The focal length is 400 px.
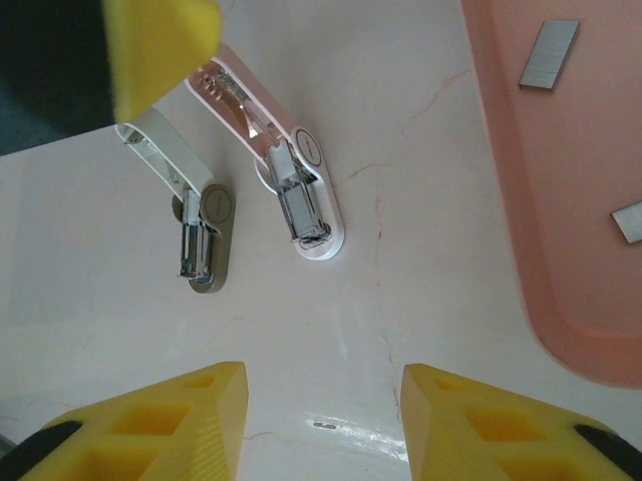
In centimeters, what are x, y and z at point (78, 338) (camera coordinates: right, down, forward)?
(-19.9, 8.1, 32.3)

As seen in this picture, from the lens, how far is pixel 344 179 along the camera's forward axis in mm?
202

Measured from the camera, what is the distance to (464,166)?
171 millimetres

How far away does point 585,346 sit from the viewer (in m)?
0.138

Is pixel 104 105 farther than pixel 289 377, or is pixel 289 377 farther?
pixel 289 377

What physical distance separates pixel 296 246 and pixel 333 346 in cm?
5.5

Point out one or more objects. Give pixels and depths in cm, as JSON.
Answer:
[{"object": "table", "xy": [401, 331], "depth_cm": 17.9}, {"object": "salmon-pink tray", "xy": [562, 230], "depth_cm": 14.8}, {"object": "pink-white stapler", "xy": [301, 200], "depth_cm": 19.4}, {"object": "grey stapler", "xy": [201, 235], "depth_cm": 22.8}]

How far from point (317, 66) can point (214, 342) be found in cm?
17.2

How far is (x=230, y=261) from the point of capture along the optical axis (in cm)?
23.9

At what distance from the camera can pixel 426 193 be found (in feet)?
0.586

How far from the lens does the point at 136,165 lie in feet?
0.982

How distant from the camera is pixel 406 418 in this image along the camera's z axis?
0.089 m

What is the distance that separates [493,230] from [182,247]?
171mm

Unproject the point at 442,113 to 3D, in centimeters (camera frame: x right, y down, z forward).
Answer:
(5.6, -5.7, 17.8)

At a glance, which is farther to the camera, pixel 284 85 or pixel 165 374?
pixel 165 374

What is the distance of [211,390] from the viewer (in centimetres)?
7.4

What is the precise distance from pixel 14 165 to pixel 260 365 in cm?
38.5

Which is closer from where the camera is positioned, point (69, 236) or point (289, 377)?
point (289, 377)
